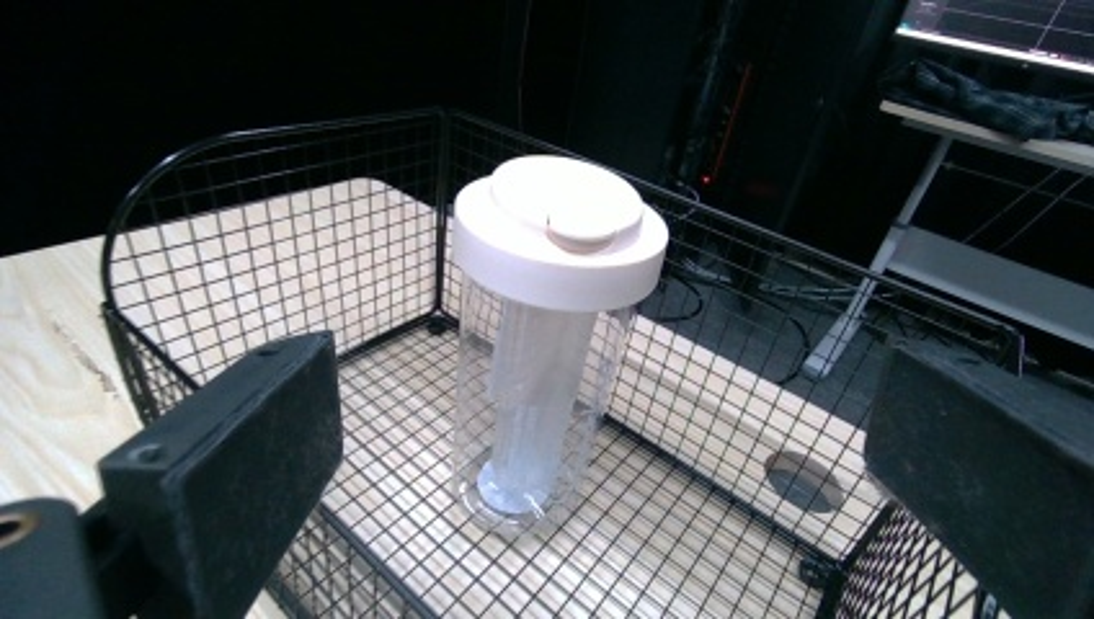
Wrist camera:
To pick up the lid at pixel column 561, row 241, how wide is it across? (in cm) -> approximately 7.9 cm
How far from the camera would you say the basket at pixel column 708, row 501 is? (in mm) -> approximately 330 mm
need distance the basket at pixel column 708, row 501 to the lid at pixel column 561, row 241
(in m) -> approximately 0.216 m
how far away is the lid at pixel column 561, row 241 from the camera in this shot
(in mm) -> approximately 189 mm
